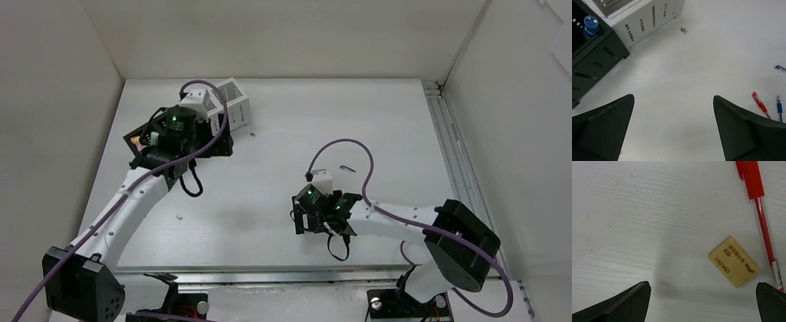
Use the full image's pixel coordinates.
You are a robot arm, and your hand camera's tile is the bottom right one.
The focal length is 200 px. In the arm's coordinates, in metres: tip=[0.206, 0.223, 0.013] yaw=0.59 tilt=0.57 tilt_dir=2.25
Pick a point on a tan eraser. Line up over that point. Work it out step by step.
Tan eraser: at (734, 262)
Where the gripper would land: (703, 281)
Gap right in the picture ≈ 0.024 m
Gap up in the picture ≈ 0.019 m
Picture right, in the arm's axes = (cos(yaw), sin(yaw)) = (cos(0.59), sin(0.59)) = (0.831, 0.556)
Picture up, in the arm's axes = (-sin(yaw), cos(yaw)) = (-0.556, 0.831)
Move = gap right × picture right + gap up × picture up = 0.024 × (0.831, 0.556) + 0.019 × (-0.556, 0.831) = (0.009, 0.029) m
New position = tip + move = (0.206, 0.223) + (0.009, 0.029) = (0.215, 0.252) m
Distance to move = √(0.009² + 0.029²) = 0.030 m
Lined up to begin with (within 0.02 m)? 0.030 ≥ 0.02, so no
